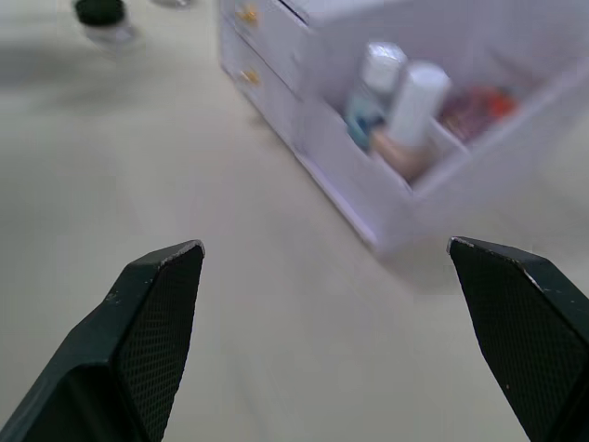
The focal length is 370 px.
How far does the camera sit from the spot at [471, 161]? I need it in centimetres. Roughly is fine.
22 cm
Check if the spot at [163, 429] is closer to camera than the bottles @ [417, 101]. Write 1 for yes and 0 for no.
1
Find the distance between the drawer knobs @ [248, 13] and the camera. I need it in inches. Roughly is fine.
11 in
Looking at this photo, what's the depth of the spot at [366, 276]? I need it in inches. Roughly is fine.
10 in
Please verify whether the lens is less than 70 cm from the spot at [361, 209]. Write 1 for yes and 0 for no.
1
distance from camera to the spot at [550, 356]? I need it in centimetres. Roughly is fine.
6 cm
